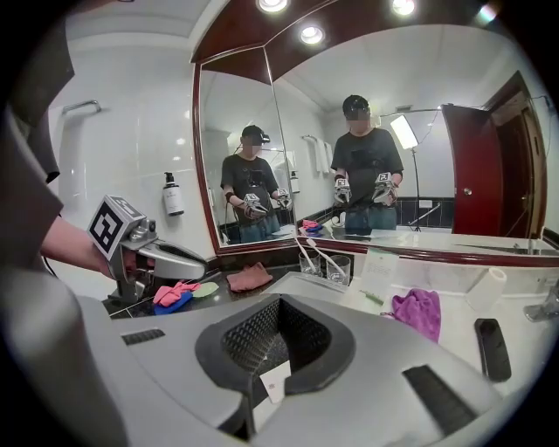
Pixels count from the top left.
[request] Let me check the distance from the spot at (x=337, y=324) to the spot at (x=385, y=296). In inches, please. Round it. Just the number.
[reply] 14
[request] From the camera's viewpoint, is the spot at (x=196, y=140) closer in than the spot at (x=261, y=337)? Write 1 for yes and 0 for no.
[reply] 0
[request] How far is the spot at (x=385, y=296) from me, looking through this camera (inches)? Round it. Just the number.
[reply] 11
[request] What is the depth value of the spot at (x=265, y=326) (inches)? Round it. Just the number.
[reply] 3
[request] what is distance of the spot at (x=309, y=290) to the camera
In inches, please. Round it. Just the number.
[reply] 14
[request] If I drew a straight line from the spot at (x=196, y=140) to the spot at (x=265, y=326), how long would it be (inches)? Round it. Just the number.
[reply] 28
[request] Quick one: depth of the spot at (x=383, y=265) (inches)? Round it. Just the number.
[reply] 11
